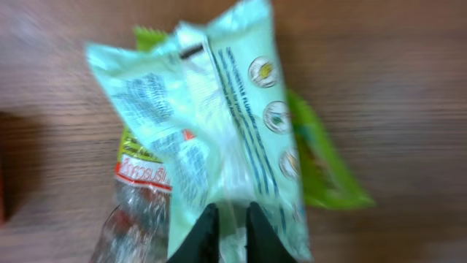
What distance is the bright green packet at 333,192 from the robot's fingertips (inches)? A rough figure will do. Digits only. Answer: 3
